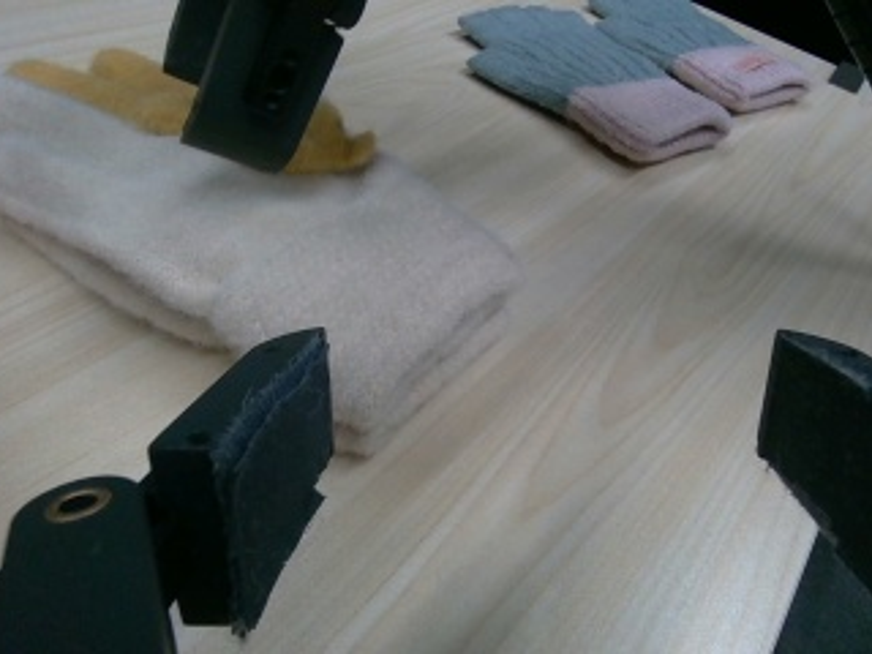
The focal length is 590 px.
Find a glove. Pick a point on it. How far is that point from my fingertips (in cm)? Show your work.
Where the fingertips would meet: at (546, 366), depth ≈ 11.4 cm
Glove: at (257, 257), depth ≈ 16.4 cm
Forward = object depth - fingertip depth = 16.4 - 11.4 = 5.0 cm
Right of the fingertips ≈ -7.6 cm
Down from the fingertips ≈ -2.7 cm
Straight-line distance = √(forward² + right² + down²) = √(5.0² + (-7.6)² + (-2.7)²) = 9.5 cm
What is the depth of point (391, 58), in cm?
31.6
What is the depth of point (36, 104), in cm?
19.4
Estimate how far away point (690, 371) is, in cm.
20.6
